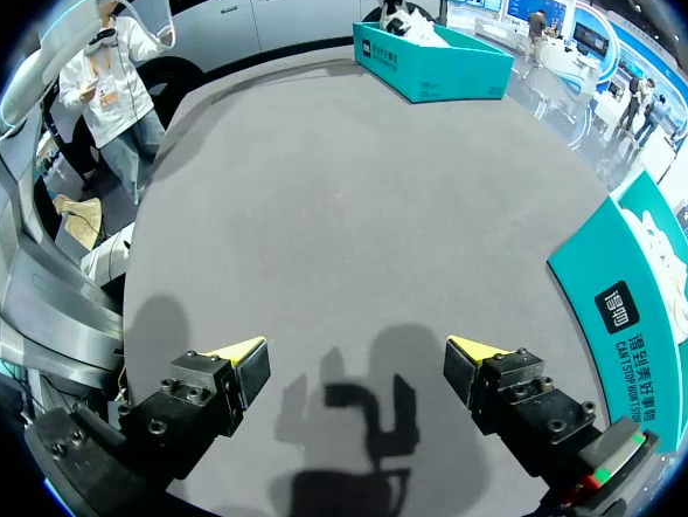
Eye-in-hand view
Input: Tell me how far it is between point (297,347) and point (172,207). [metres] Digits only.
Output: 0.335
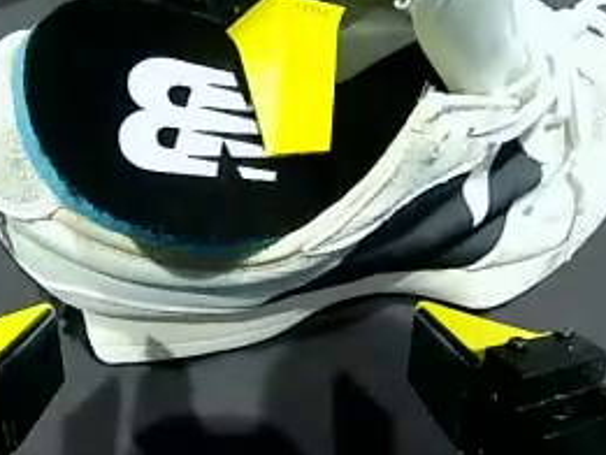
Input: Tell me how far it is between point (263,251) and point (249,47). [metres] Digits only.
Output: 0.050
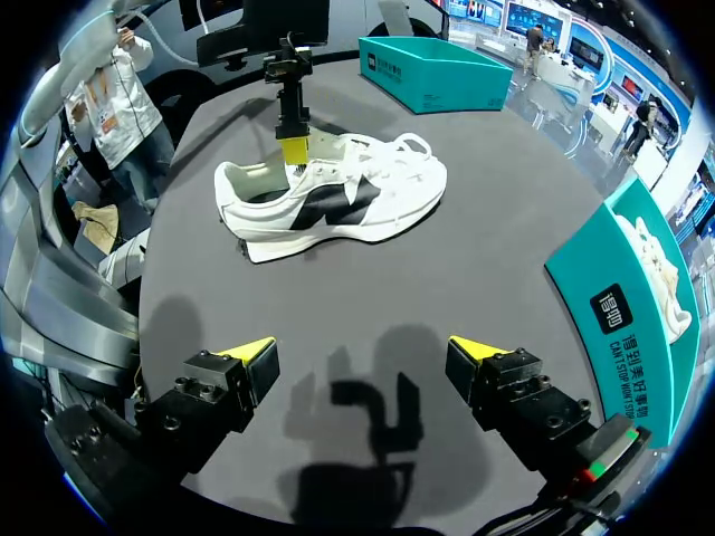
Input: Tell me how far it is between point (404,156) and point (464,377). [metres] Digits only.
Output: 0.245
